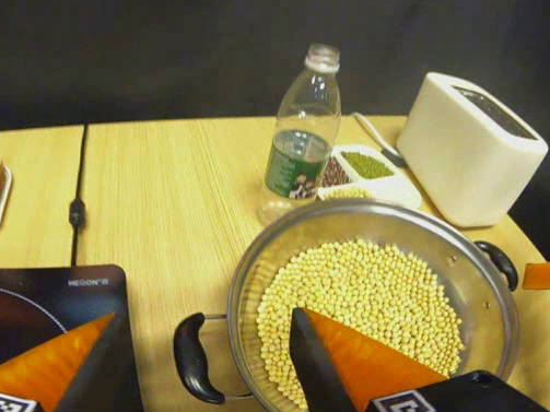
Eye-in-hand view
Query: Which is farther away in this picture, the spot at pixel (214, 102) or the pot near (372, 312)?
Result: That would be the spot at pixel (214, 102).
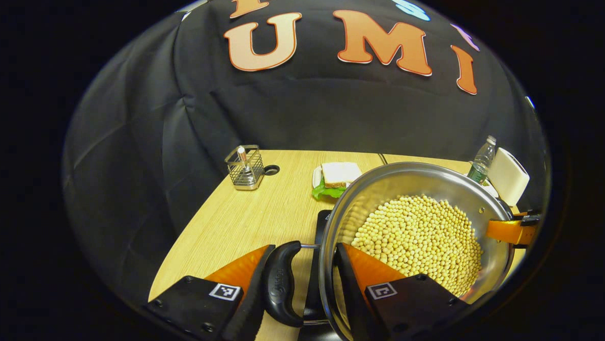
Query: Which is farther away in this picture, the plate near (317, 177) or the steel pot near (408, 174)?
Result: That would be the plate.
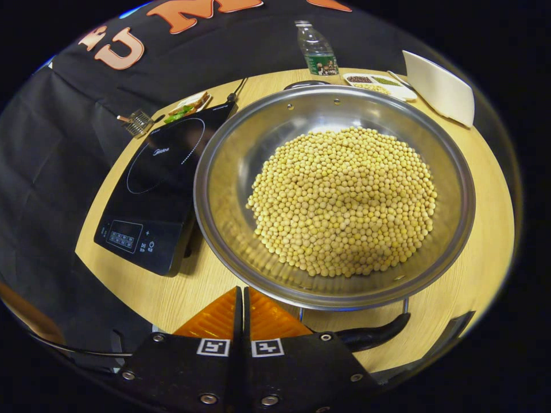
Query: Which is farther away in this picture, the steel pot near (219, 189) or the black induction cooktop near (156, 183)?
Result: That would be the black induction cooktop.
